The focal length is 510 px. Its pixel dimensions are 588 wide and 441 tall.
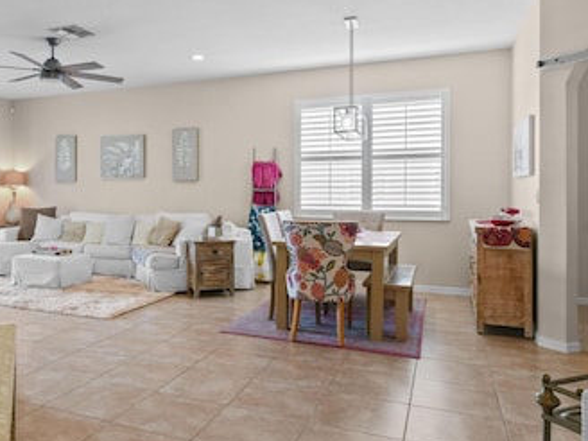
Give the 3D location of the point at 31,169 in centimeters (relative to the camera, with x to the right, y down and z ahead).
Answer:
(-438, -85, 785)

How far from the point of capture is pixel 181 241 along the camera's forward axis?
19.1 feet

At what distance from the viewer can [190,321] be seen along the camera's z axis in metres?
4.47

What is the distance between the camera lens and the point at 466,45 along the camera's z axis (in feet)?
18.8

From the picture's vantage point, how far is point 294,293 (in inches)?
159

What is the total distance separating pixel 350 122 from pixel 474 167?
1.95 meters

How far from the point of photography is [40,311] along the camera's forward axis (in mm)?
4609

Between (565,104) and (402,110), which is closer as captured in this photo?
(565,104)

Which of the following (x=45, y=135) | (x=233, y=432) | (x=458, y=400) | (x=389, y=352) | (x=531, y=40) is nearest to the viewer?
(x=233, y=432)

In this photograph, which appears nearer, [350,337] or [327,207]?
[350,337]

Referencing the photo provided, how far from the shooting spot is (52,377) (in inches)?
118

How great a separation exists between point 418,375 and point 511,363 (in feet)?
2.52

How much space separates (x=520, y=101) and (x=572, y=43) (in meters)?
1.23

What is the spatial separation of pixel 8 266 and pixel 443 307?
5.29m

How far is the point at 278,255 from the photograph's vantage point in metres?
4.37

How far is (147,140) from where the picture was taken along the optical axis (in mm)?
7286

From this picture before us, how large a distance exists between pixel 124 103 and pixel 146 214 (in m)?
1.74

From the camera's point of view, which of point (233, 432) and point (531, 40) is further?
point (531, 40)

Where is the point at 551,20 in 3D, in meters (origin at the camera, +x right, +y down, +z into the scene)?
(1.83, -1.47, 4.10)

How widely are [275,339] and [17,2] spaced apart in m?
3.42

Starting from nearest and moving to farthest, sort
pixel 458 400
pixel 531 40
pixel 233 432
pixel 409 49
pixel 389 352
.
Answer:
pixel 233 432
pixel 458 400
pixel 389 352
pixel 531 40
pixel 409 49

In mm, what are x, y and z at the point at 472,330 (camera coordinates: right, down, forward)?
(1417, 901, 4608)

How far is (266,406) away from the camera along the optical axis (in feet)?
9.21
